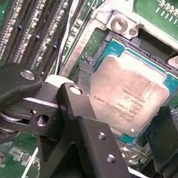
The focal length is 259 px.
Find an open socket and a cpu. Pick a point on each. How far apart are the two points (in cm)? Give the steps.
Open socket: at (149, 38), depth: about 13.8 cm
Cpu: at (130, 88), depth: about 14.5 cm
Difference across the image: about 2.7 cm
Depth difference = 14.5 - 13.8 = 0.7 cm
Distance = sqrt(difference across the image^2 + depth difference^2) = sqrt(2.7^2 + 0.7^2) = 2.8 cm
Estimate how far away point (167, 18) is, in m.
0.133
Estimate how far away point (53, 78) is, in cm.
12.1
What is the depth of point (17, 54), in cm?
14.3
